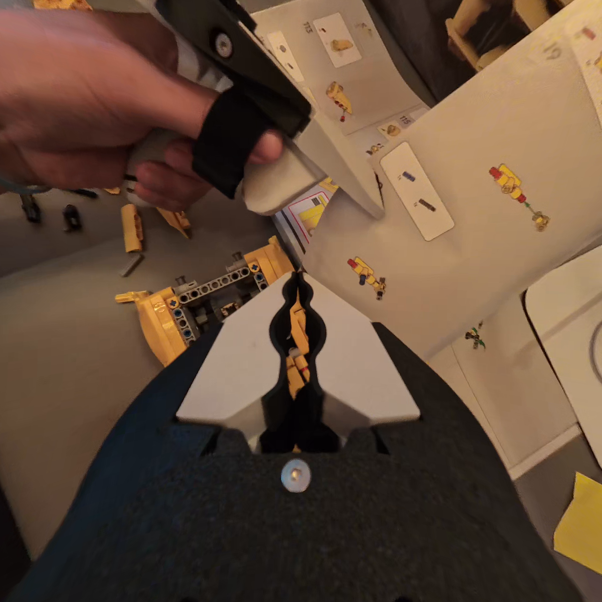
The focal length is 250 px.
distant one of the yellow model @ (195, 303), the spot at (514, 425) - the spot at (514, 425)
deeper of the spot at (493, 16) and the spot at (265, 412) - the spot at (493, 16)
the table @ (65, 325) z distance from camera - 211 millimetres
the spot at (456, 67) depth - 236 millimetres
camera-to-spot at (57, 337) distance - 210 millimetres
